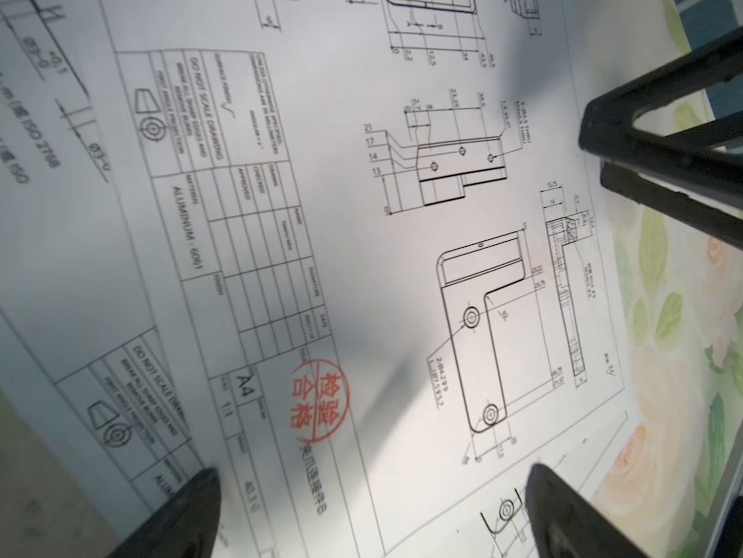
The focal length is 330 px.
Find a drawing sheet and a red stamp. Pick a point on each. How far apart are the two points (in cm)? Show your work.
Drawing sheet: at (361, 199), depth ≈ 11.4 cm
Red stamp: at (319, 381), depth ≈ 10.8 cm
Difference across the image ≈ 5.8 cm
Depth difference = 11.4 − 10.8 = 0.6 cm
Distance = √(difference across the image² + depth difference²) = √(5.8² + 0.6²) = 5.8 cm
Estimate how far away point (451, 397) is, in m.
0.132
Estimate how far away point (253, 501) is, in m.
0.100
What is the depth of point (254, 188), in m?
0.100
